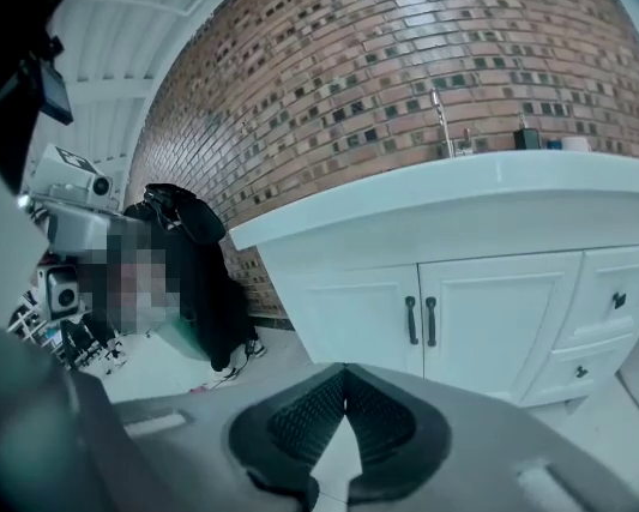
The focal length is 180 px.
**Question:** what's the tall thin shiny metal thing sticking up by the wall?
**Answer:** a faucet

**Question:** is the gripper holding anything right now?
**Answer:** no, there's nothing between its jaws.

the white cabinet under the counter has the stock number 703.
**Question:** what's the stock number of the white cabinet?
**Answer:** the white cabinet's stock number is 703.

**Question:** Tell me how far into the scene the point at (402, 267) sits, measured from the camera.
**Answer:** ~10.9 in

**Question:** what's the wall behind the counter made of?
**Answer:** it's a brick wall with some darker bricks mixed in.

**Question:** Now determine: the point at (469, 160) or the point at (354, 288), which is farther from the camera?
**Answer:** The point at (354, 288)

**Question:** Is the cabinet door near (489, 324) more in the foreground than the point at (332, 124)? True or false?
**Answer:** True

